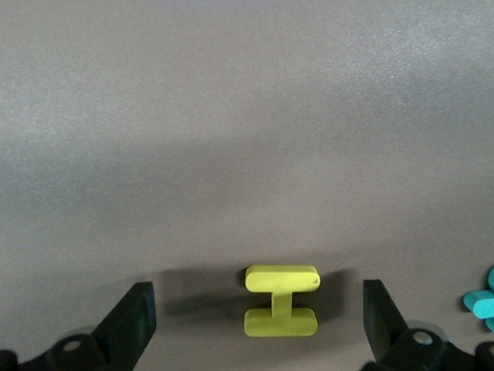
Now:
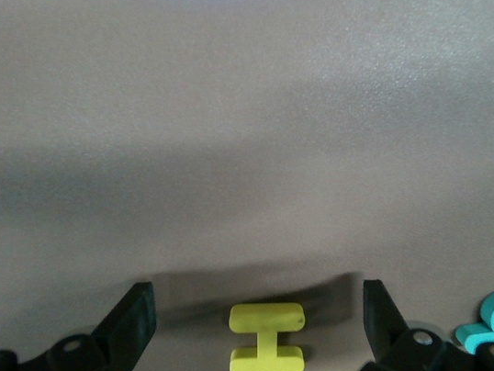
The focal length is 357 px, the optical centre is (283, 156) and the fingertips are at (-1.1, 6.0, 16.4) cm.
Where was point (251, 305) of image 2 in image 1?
[266, 266]
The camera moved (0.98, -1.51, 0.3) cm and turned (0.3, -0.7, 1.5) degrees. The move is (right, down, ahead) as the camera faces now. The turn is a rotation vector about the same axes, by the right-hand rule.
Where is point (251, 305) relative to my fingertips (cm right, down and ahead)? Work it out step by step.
In image 1: (266, 266)
Lens distortion: small
Without the rotation = (266, 266) rotated by (-0.3, 0.7, -1.5) degrees = (273, 268)
Shift in y = 268 - 305 = -37 px
Pixels from centre = 268 - 156 = 112 px
Depth = (focal length · move down - pixels from centre · move ahead) / shift = (357 · (-1.51) - 112 · 0.3) / (-37) = (-539.07 - 33.6) / (-37) = -572.67 / (-37) = 15.5 cm
Right of the camera = (x - centre x) · depth / focal length = (251 - 283) · 15.5 / 357 = -1.4 cm
Down from the camera = (y - centre y) · depth / focal length = (305 - 156) · 15.5 / 357 = 6.5 cm
Offset = (right, down, depth) - fingertips = (-1.4, 6.5, 15.5) - (-1.1, 6.0, 16.4) = (-0.3, 0.5, -0.9) cm
Between the fingers? yes
